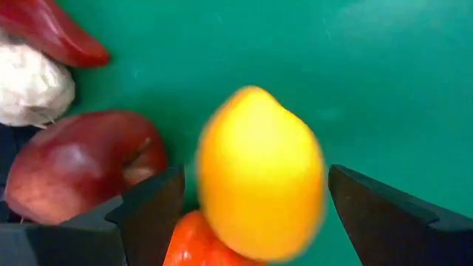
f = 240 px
Relative to my fingers, the ribbed orange-red toy tomato at (x=196, y=250) is on my left.
In the wrist camera image, pointing straight at the ribbed orange-red toy tomato at (x=196, y=250) requires the gripper to move down.
Distance from the claw tips to the pepper at (x=35, y=21) is estimated at 142 mm.
The vertical component of the smooth orange fruit at (x=260, y=165)'s offset from the gripper axis, in the wrist image, is 8 mm up.
